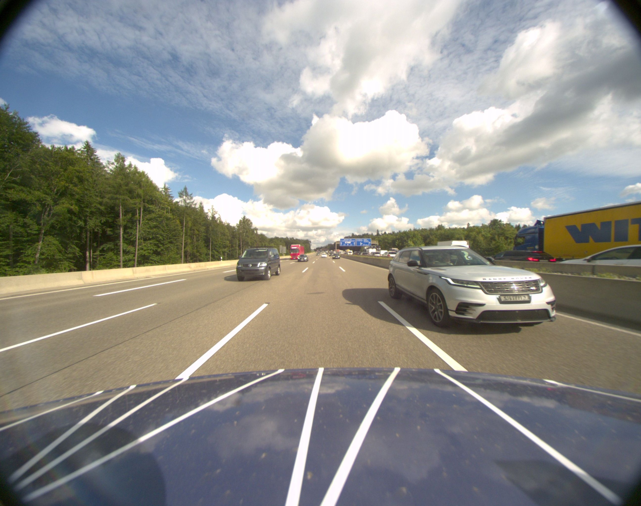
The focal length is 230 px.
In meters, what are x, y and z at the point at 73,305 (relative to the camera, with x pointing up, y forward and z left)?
(-1.82, 8.17, 9.00)

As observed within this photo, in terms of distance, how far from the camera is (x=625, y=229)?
39.9 ft

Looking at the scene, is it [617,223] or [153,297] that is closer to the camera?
[153,297]

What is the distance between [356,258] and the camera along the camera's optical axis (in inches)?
1673

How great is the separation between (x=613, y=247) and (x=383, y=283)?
584 inches

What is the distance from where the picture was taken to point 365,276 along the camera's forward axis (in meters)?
15.0

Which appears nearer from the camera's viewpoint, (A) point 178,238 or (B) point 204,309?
(B) point 204,309

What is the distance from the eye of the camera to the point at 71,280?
503 inches

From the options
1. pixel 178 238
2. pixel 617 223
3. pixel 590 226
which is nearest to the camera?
pixel 617 223

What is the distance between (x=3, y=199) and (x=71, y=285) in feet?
106

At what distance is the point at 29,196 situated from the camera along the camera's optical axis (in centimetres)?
2910

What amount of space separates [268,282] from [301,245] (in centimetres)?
5075

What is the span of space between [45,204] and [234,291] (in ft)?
161

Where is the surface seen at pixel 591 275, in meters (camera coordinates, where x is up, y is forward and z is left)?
(-0.54, 6.20, -7.44)

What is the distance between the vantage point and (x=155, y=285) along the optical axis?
515 inches

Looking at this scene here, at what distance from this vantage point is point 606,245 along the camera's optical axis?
1292cm

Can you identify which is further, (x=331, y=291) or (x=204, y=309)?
(x=331, y=291)

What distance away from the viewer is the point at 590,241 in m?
13.7

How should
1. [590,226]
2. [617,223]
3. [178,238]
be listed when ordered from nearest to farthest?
1. [617,223]
2. [590,226]
3. [178,238]

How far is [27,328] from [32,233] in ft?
161

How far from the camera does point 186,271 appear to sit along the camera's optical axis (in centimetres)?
2307

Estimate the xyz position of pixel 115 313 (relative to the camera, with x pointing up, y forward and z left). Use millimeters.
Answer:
(-1769, 6882, 6311)

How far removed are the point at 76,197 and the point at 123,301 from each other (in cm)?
4015
